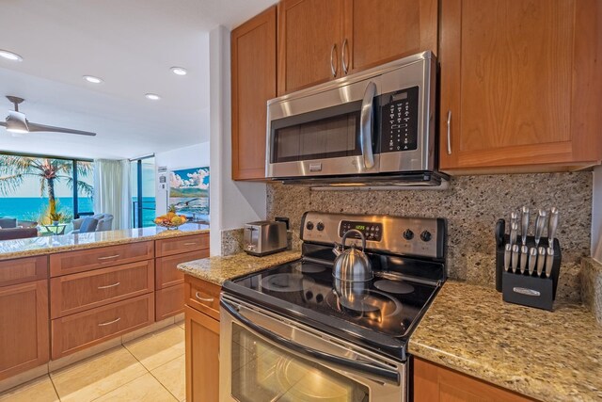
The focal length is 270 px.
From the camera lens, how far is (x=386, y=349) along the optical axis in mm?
722

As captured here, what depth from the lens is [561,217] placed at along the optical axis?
3.29ft

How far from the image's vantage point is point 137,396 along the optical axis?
176 cm

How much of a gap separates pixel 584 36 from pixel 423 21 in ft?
1.51

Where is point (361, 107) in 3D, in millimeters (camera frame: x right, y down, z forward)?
(237, -364, 1074)

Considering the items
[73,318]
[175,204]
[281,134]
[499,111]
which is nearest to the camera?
[499,111]

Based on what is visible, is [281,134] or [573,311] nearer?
[573,311]

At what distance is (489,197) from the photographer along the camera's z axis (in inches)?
44.7

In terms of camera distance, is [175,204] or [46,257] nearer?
[46,257]

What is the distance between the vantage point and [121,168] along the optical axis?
7.49 meters

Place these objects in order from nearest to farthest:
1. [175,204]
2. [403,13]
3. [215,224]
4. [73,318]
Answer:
[403,13]
[215,224]
[73,318]
[175,204]

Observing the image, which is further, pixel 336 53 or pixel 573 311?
pixel 336 53

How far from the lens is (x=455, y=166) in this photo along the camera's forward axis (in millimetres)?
948

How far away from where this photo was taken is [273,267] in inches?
55.4

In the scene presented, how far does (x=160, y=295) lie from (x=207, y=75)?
2.02 metres

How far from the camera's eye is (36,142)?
4.98 m

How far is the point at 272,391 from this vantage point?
3.35ft

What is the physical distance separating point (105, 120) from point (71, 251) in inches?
95.4

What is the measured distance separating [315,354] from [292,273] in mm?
514

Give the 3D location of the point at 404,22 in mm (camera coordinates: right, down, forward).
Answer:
(396, -682, 1047)

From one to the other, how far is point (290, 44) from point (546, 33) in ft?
3.28

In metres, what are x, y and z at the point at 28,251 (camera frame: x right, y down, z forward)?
(-1.79, 0.33, 1.81)

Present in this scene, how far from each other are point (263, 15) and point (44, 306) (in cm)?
238
